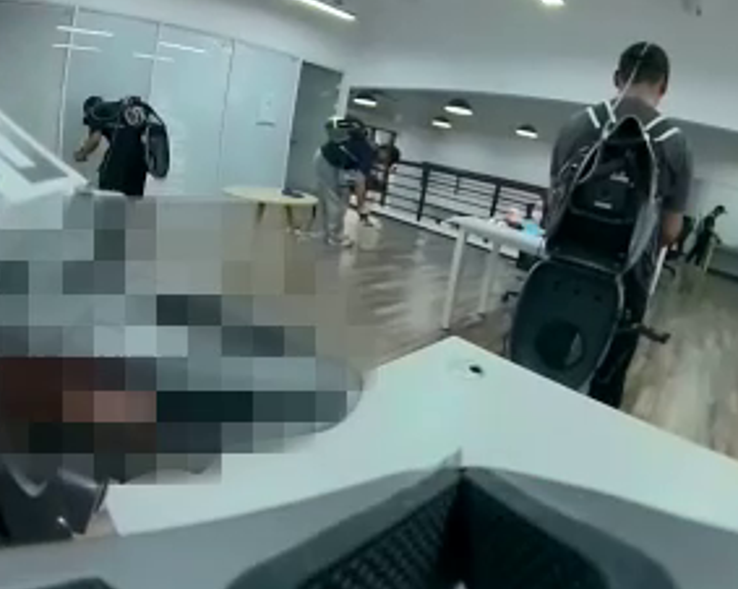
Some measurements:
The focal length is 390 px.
**Question:** i need the depth for the spot at (408, 384)
Tell me briefly.
**Answer:** That's 0.57m.

**Question:** How do the spot at (246, 123) and the spot at (361, 261) compare, which is closer to the camera? Tell me briefly.
**Answer:** I'd say the spot at (361, 261).

**Question:** What's the z-distance of the spot at (728, 397) from the camera? Tell me briefly.
**Answer:** Depth: 1.82m.

**Question:** Need to know if the spot at (700, 514) is further from the camera than the spot at (181, 110). Reply YES or NO.
**Answer:** NO

**Question:** Straight-line distance, the spot at (728, 397) to the spot at (246, 123)? Tell me briefly.
**Answer:** My estimate is 6.17m.

